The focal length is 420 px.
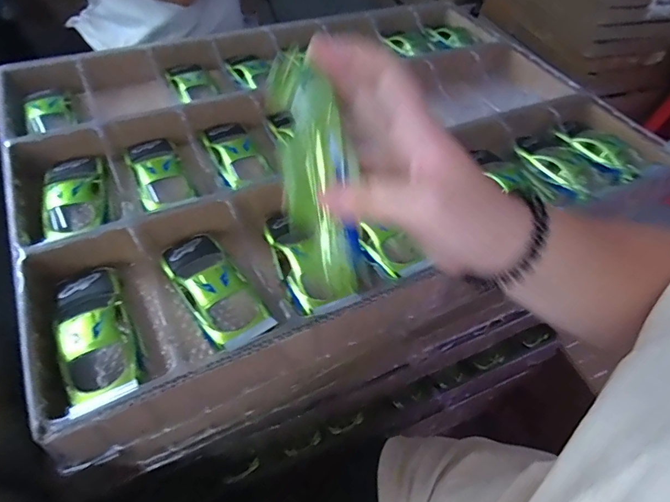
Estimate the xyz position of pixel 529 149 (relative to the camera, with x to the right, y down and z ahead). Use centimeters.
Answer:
(23.1, -12.1, 50.0)

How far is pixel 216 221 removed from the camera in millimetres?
385

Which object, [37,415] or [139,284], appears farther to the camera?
[139,284]

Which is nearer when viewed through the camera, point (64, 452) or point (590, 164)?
point (64, 452)

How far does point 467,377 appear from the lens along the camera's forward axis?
0.641m

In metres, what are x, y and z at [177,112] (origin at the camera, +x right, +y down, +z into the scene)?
(-0.164, -0.144, 0.450)

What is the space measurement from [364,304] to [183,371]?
0.134 meters

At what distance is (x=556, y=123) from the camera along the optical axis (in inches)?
20.66

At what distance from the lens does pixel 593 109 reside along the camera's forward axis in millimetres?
535

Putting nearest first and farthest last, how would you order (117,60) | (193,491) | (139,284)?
(139,284), (193,491), (117,60)

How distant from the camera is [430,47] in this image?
625mm

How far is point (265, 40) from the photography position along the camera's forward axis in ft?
1.920

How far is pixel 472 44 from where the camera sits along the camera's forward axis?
2.163ft

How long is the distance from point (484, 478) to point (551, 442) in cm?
75.5

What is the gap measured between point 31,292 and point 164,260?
9.4 centimetres

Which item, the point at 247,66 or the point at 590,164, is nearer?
the point at 590,164

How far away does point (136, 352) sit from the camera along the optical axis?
0.303 metres

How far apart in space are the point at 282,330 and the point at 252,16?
6.601 feet

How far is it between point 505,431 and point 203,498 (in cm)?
81.5

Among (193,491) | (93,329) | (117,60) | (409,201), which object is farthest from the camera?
(117,60)

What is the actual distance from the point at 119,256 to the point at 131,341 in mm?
104

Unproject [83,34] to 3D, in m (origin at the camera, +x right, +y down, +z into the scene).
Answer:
(-0.462, -0.398, 0.799)

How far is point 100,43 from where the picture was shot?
2.558 feet
